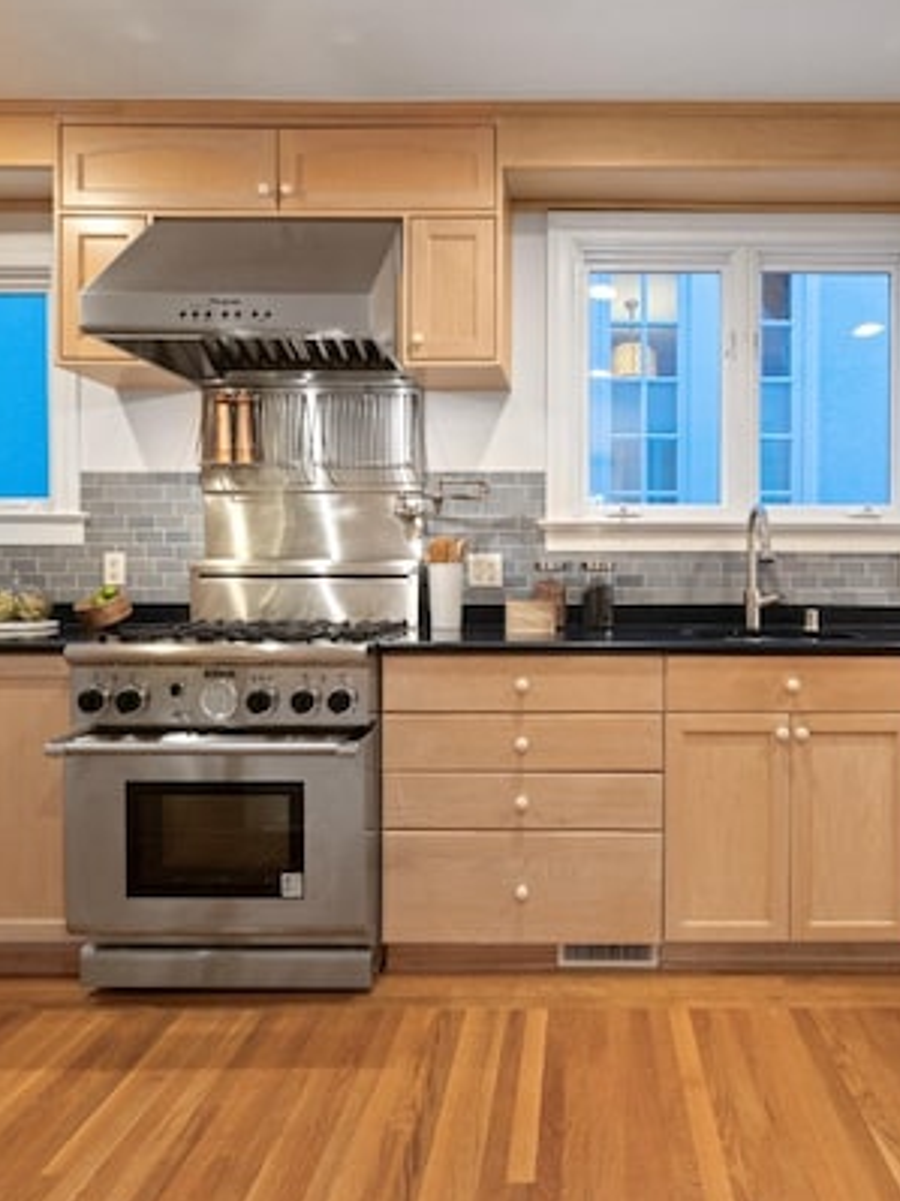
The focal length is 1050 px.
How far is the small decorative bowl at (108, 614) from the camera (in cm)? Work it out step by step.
Edges: (77, 617), (133, 605)
Actual size: about 18.3 cm
Size in the image = sqrt((133 - 77)^2 + (617 - 605)^2) = 57 px
Depth = focal length * actual size / size in the image = 1050 * 18.3 / 57 = 337.1 cm
